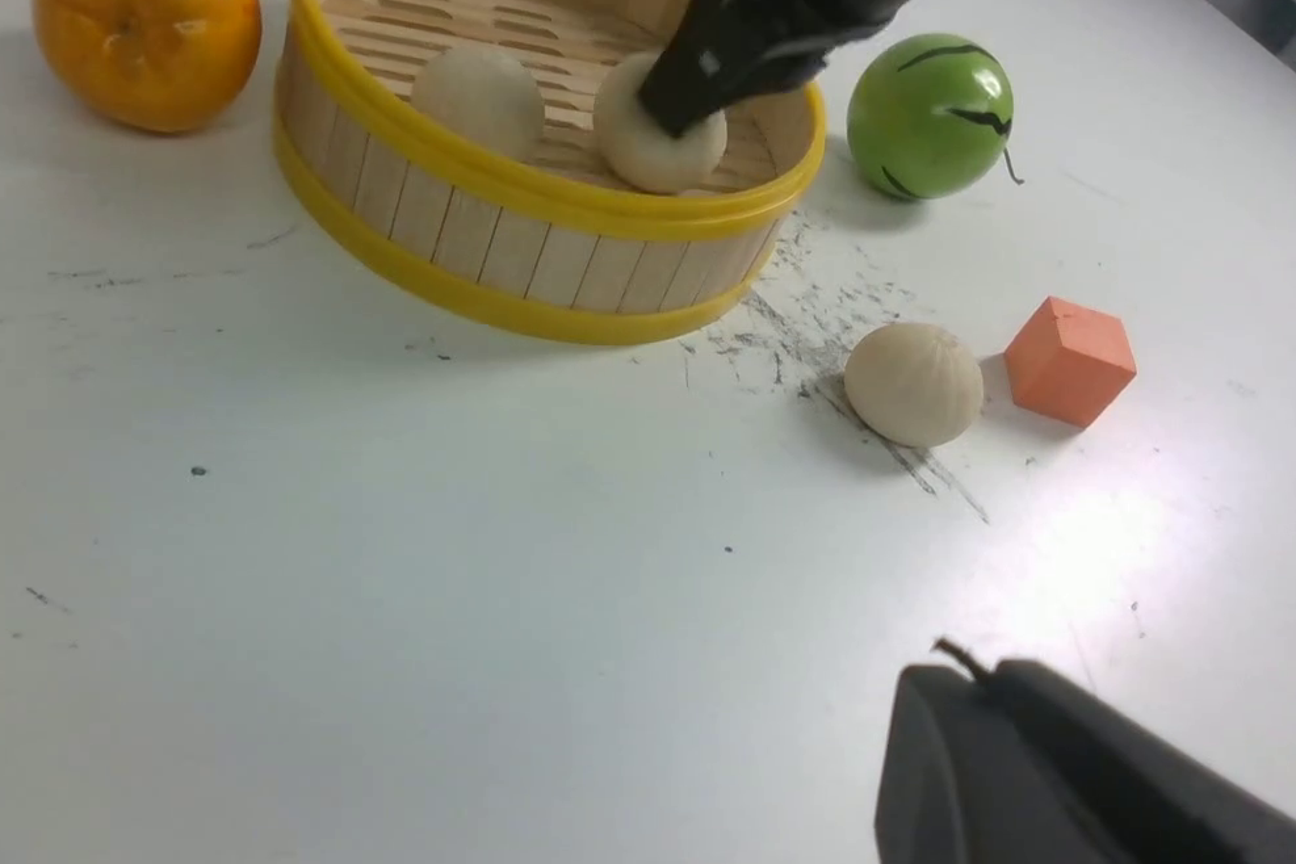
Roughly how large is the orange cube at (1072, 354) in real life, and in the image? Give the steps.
True span ≈ 4.8 cm
Endpoints: (1052, 416), (1088, 309)
Span in the image = √((1088 − 1052)² + (416 − 309)²) = 113 px
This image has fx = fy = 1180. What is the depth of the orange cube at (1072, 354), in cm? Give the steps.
Depth = focal length × true span ÷ span in the image = 1180 × 4.8 ÷ 113 = 50.1 cm
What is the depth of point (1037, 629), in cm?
42.7
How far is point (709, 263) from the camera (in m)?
0.452
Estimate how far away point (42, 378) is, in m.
0.376
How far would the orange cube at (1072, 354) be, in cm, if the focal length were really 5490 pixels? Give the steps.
Depth = focal length × true span ÷ span in the image = 5490 × 4.8 ÷ 113 = 233.2 cm
